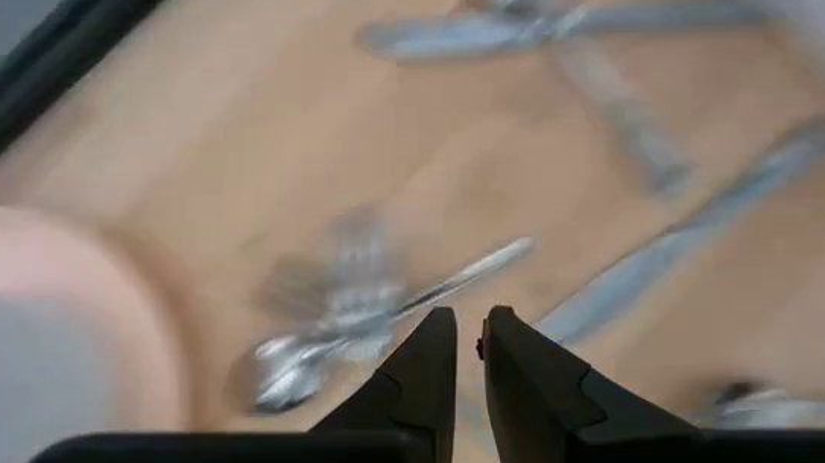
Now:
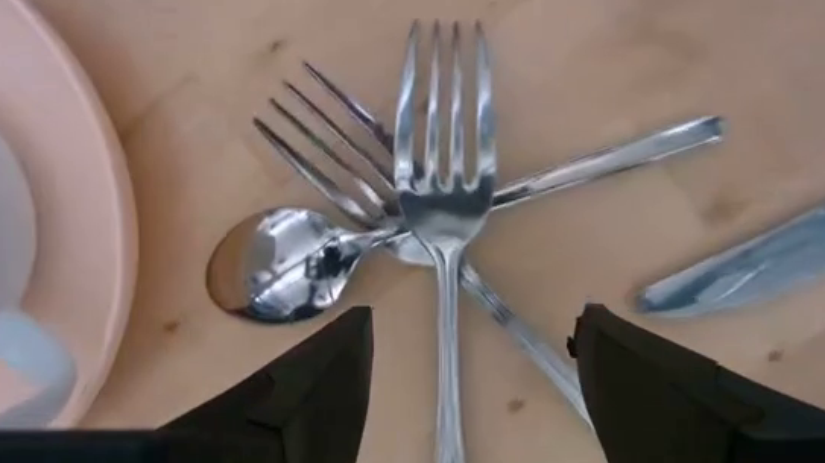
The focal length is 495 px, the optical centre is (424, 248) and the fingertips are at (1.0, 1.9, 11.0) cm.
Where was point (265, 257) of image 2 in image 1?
[262, 373]
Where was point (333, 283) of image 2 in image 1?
[307, 381]
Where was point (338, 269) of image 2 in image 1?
[310, 372]
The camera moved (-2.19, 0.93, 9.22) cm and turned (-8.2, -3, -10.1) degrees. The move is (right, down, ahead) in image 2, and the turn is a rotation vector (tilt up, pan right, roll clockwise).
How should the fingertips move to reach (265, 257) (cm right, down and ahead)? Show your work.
Match in image 1: (262, 373)
Lens distortion: small
Without the rotation = (262, 373) rotated by (8.2, 3, 10.1) degrees = (281, 272)
Disparity in x = 281 - 265 = 16 px
Pixels from centre = 281 - 424 = -143 px
Depth = (focal length · move right - pixels from centre · move ahead) / disparity = (495 · (-2.19) - (-143) · 9.22) / 16 = (-1084.05 - (-1318.46)) / 16 = 234.41 / 16 = 14.7 cm
Right of the camera = (x - centre x) · depth / focal length = (265 - 424) · 14.7 / 495 = -4.7 cm
Down from the camera = (y - centre y) · depth / focal length = (257 - 248) · 14.7 / 495 = 0.3 cm
From the fingertips = (right, down, depth) - fingertips = (-4.7, 0.3, 14.7) - (1.0, 1.9, 11.0) = (-5.7, -1.6, 3.7) cm
Is that point where the fingertips would close? no
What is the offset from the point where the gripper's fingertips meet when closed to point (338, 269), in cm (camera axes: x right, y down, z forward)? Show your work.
Match in image 1: (310, 372)
Lens distortion: small
Without the rotation = (310, 372) rotated by (8.2, 3, 10.1) degrees = (326, 279)
Disparity in x = 326 - 338 = -12 px
Pixels from centre = 326 - 424 = -98 px
Depth = (focal length · move right - pixels from centre · move ahead) / disparity = (495 · (-2.19) - (-98) · 9.22) / (-12) = (-1084.05 - (-903.56)) / (-12) = -180.49 / (-12) = 15.0 cm
Right of the camera = (x - centre x) · depth / focal length = (338 - 424) · 15.0 / 495 = -2.6 cm
Down from the camera = (y - centre y) · depth / focal length = (269 - 248) · 15.0 / 495 = 0.6 cm
From the fingertips = (right, down, depth) - fingertips = (-2.6, 0.6, 15.0) - (1.0, 1.9, 11.0) = (-3.6, -1.3, 4.0) cm
Is that point where the fingertips would close? no
